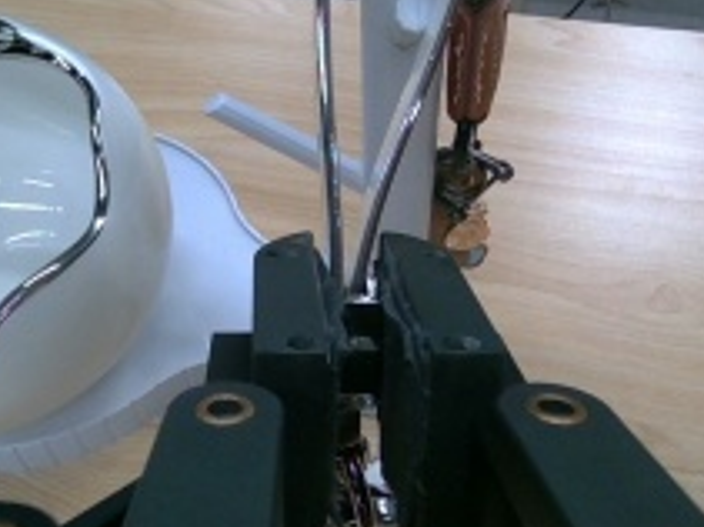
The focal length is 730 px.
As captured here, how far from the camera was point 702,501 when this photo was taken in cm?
22.8

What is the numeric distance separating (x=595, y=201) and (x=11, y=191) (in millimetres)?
232

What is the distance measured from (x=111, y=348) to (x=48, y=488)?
6.1 cm

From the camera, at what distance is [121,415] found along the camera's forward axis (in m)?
0.237

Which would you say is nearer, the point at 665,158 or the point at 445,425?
the point at 445,425

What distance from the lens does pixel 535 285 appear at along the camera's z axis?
11.18 inches

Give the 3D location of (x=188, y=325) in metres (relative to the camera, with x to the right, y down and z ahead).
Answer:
(-0.059, 0.022, 0.257)

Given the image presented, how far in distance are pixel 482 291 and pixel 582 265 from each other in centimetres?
4.2

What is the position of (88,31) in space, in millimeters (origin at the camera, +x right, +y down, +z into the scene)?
(-156, -137, 413)

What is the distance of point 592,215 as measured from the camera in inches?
12.12

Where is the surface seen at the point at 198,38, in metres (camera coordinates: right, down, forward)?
(-0.087, -0.128, 0.403)

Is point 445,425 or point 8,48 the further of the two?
point 8,48

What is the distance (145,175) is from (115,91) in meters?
0.027

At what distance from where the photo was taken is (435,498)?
83mm

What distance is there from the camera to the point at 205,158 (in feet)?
1.098

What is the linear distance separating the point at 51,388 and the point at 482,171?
0.135 meters

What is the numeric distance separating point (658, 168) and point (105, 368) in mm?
245

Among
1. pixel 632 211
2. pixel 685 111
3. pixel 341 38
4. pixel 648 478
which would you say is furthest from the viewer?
pixel 341 38

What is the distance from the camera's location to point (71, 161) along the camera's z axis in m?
0.243

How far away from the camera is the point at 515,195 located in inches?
12.46

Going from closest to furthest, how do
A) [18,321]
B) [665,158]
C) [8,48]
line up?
[18,321] < [8,48] < [665,158]

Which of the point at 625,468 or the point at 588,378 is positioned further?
the point at 588,378

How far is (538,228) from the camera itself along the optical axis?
0.303 meters
